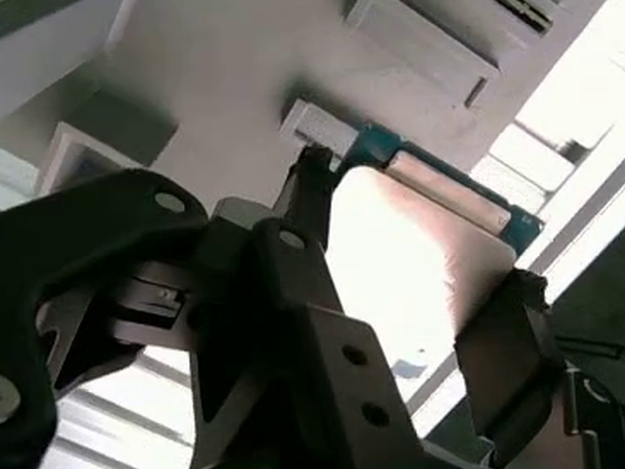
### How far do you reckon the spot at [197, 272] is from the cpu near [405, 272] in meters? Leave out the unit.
0.055

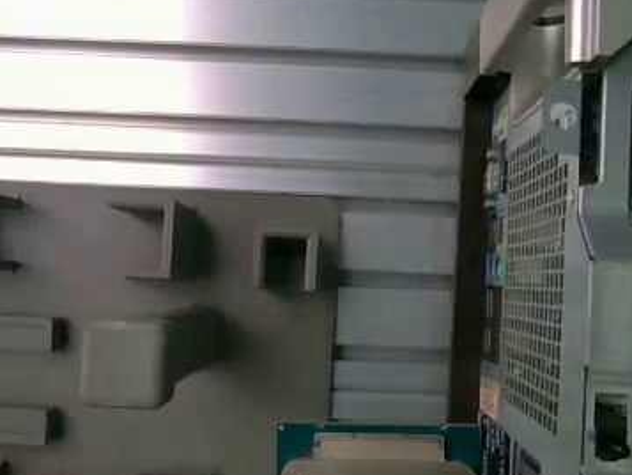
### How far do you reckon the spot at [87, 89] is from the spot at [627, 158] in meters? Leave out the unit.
0.286

